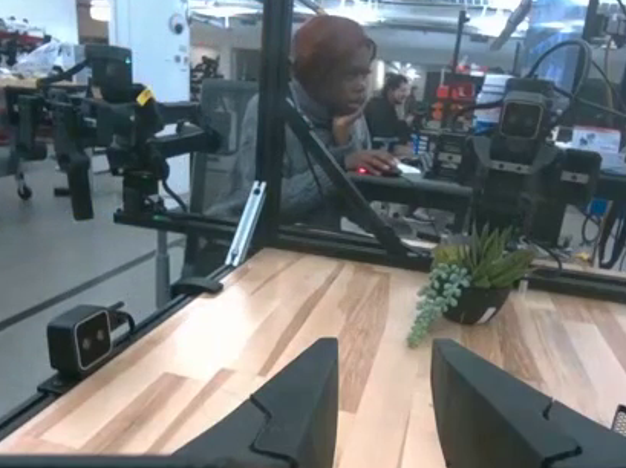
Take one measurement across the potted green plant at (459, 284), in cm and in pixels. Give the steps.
Actual size ≈ 14.6 cm
Edges: (417, 304), (532, 252)
Size in pixels = sqrt((532 - 417)^2 + (304 - 252)^2) = 126 px
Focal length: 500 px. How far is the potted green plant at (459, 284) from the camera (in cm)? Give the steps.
Depth = focal length * actual size / size in pixels = 500 * 14.6 / 126 = 57.9 cm
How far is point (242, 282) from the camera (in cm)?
67.9
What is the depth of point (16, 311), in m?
2.372
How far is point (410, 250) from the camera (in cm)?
78.6
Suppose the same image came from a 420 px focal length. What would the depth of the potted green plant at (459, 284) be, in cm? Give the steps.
Depth = focal length * actual size / size in pixels = 420 * 14.6 / 126 = 48.7 cm
